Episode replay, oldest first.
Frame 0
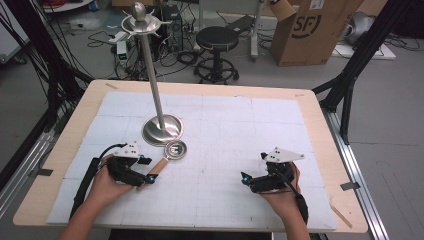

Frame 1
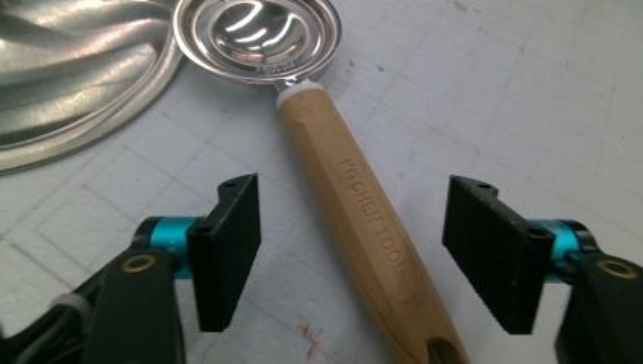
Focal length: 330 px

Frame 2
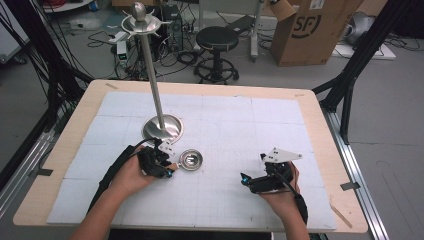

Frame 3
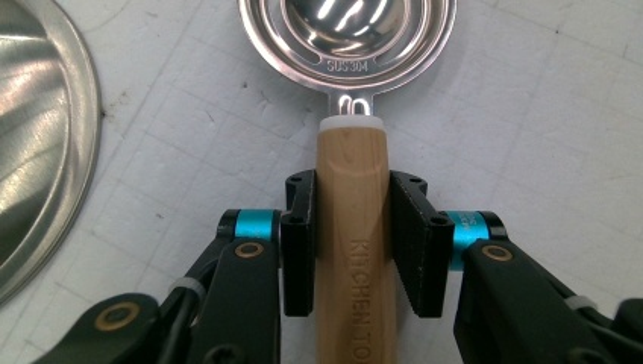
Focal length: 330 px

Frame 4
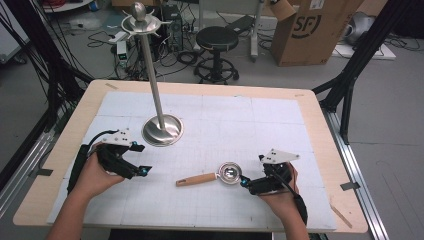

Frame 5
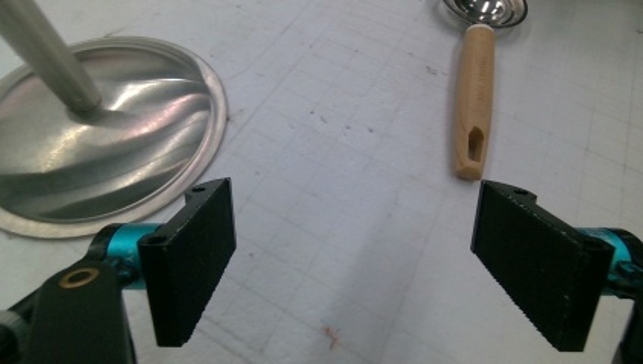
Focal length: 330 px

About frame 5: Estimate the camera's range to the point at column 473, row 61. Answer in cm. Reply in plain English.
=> The point at column 473, row 61 appears at a camera distance of 22 centimeters.
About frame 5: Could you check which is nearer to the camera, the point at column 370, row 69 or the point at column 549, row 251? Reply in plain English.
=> Looking at the point at column 370, row 69 and the point at column 549, row 251, the camera sits closer to the point at column 549, row 251.
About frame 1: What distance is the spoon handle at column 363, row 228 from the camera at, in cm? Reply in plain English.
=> From the lens, the spoon handle at column 363, row 228 is about 10 centimeters away.
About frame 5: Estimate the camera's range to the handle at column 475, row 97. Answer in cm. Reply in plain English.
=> The distance from the camera to the handle at column 475, row 97 is 20 centimeters.
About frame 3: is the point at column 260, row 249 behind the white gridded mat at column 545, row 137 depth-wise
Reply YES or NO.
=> NO
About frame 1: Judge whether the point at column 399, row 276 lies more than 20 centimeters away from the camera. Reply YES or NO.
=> NO
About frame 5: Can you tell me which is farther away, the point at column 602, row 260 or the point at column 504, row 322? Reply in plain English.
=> Of the pair the point at column 602, row 260 and the point at column 504, row 322, the one farther out is the point at column 504, row 322.
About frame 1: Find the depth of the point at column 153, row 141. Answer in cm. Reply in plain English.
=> The point at column 153, row 141 has a depth from the camera of 13 centimeters.
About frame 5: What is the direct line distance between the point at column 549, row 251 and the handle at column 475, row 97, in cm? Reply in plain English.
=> Between the point at column 549, row 251 and the handle at column 475, row 97, the distance is 15 centimeters.
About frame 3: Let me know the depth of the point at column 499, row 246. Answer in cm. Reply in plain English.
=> The estimated depth of the point at column 499, row 246 from the camera is 7 centimeters.
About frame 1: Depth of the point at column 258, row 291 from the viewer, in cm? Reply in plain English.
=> The range from the camera to the point at column 258, row 291 is 11 centimeters.
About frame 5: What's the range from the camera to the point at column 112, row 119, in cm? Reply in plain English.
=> As far as I can tell, the point at column 112, row 119 is 19 centimeters from the camera.
